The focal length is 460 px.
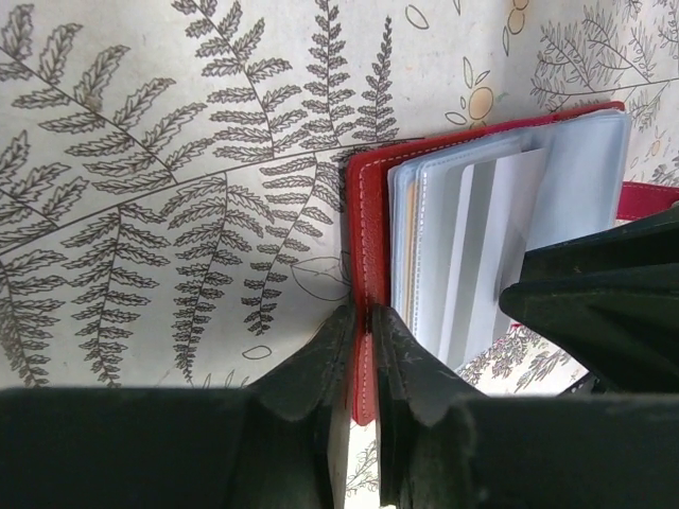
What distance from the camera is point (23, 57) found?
83mm

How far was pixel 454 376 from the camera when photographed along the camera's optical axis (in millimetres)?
85

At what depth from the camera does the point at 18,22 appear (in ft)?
0.265

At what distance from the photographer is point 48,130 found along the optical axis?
0.290 feet

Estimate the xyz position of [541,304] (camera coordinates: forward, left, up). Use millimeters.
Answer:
(166, -76, -19)

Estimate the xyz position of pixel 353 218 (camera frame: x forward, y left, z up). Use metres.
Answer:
(0.135, -0.004, 0.010)

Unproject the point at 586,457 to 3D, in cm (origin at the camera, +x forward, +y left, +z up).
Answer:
(2.9, -1.7, -1.4)

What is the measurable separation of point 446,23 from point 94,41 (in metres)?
0.094

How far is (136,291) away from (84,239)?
0.055 ft

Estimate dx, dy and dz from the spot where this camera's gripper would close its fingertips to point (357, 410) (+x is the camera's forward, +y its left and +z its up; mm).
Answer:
(20, 2, -38)

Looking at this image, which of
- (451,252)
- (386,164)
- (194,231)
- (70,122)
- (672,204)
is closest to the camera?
(70,122)

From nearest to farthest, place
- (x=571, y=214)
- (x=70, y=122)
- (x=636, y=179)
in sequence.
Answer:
(x=70, y=122), (x=571, y=214), (x=636, y=179)

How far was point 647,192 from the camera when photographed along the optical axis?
23.1cm

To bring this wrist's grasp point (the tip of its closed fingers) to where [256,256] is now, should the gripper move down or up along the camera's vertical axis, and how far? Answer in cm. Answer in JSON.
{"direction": "up", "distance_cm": 2.0}

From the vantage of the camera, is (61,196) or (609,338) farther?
(609,338)

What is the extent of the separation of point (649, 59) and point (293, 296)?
215 mm

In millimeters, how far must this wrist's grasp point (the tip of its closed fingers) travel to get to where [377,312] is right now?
12

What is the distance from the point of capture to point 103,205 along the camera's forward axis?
3.86 inches

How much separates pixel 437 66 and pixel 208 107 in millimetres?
72

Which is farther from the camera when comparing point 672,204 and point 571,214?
point 672,204

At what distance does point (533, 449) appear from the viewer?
1.16 inches

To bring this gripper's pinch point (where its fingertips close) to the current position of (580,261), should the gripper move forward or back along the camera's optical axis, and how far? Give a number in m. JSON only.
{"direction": "forward", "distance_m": 0.028}

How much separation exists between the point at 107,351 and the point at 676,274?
0.529 ft

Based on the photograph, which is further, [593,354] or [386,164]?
[593,354]

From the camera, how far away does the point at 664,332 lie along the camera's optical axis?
14.3cm

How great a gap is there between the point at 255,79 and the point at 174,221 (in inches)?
1.48

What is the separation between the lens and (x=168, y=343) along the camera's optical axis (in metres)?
0.118
